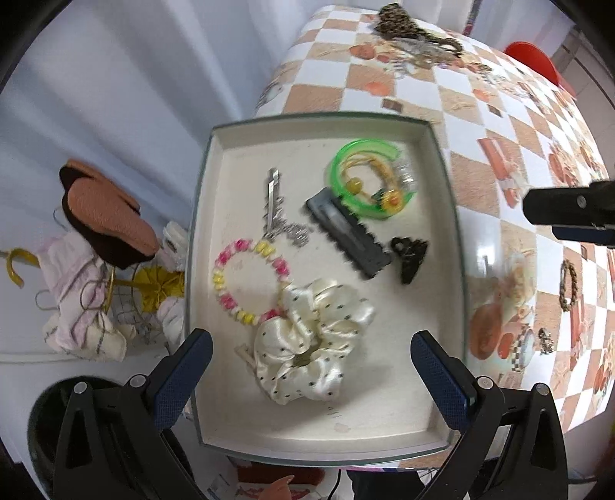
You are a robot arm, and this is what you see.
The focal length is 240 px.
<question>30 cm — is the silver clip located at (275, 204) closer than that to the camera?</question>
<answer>yes</answer>
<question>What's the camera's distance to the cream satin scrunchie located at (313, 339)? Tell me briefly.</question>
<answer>16.2 cm.</answer>
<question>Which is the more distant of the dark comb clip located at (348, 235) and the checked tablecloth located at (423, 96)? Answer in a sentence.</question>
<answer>The checked tablecloth is farther.</answer>
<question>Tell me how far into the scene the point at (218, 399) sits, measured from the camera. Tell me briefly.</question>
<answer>17.7 cm.</answer>
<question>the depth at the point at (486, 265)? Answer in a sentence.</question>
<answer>That's 18.2 cm.</answer>
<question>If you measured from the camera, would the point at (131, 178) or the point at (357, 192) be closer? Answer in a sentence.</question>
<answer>It's the point at (357, 192).</answer>
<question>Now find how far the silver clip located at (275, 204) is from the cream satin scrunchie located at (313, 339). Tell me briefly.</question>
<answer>Just about 11.5 cm.</answer>
